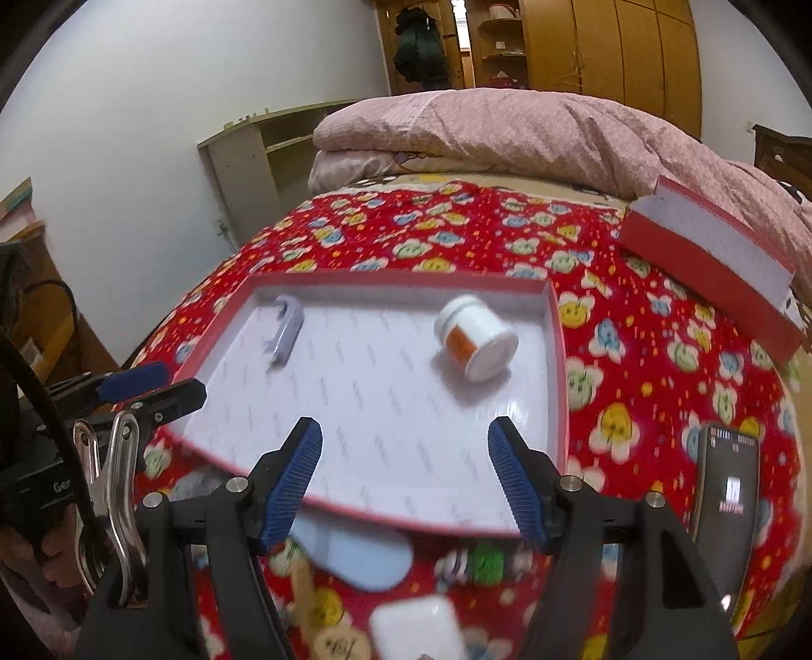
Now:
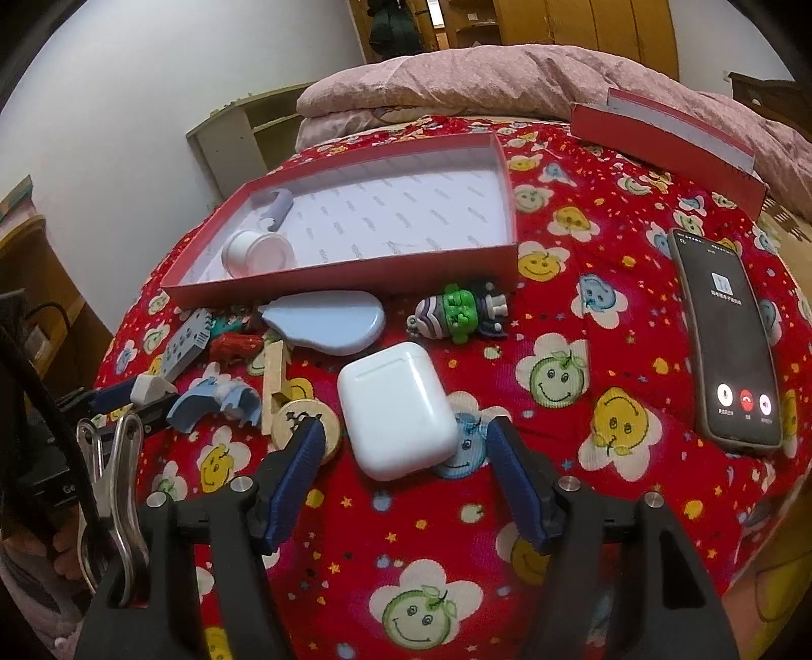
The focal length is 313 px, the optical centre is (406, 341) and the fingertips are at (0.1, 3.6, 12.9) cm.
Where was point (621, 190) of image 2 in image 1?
[670, 363]
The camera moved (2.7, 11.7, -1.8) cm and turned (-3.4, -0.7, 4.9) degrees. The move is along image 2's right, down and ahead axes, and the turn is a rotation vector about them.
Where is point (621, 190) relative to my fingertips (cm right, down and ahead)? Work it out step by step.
Same point in image 1: (670, 363)
Lens distortion: too large to triangulate
Depth by eye ≈ 19.7 cm
Right of the camera ≈ 18.4 cm
Down from the camera ≈ -12.9 cm
From the fingertips = (right, down, depth) - fingertips = (18.4, -12.9, 19.7) - (0.1, 3.6, 12.9) = (18.3, -16.5, 6.8) cm
If I closed now, would that point be between the fingertips? no
